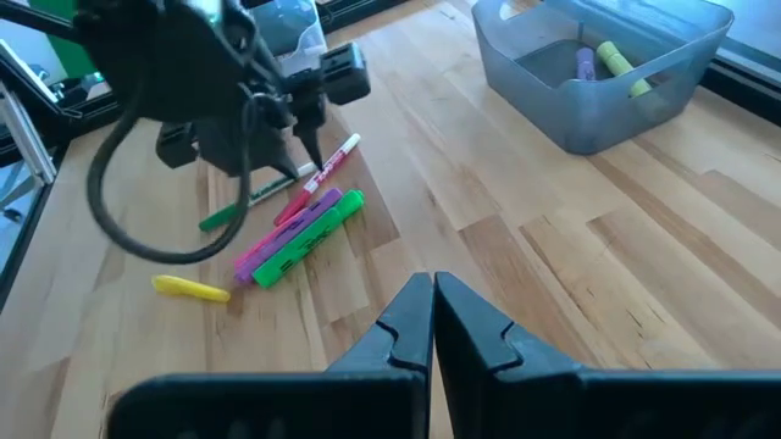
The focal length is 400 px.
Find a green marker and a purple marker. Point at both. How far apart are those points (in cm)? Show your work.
Green marker: at (291, 254), depth ≈ 34.4 cm
Purple marker: at (326, 201), depth ≈ 37.2 cm
Difference across the image ≈ 5.3 cm
Depth difference = 37.2 - 34.4 = 2.8 cm
Straight-line distance = sqrt(difference across the image^2 + depth difference^2) = sqrt(5.3^2 + 2.8^2) = 6.0 cm
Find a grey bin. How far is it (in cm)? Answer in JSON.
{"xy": [665, 32], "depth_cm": 36.3}
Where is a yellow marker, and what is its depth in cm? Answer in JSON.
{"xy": [172, 285], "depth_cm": 35.8}
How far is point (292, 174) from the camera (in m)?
0.388
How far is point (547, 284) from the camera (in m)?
0.286
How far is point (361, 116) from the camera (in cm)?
47.2
